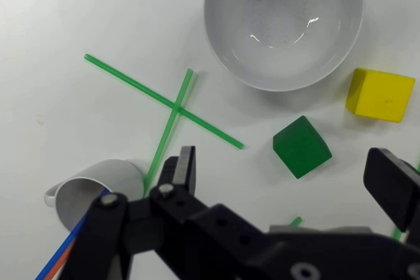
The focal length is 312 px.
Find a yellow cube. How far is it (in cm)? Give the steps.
Pixel: (384, 96)
Endpoints: (375, 118), (384, 72)
Apparent size = √((384 − 375)² + (118 − 72)²) = 47 px
Actual size ≈ 5.0 cm
Depth = focal length × actual size ÷ apparent size = 312 × 5.0 ÷ 47 = 33.2 cm
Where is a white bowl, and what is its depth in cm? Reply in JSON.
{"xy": [245, 74], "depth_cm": 34.1}
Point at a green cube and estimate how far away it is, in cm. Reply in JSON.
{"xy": [301, 147], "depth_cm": 36.2}
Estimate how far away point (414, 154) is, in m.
0.39
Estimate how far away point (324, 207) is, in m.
0.43
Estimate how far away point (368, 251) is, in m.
0.08
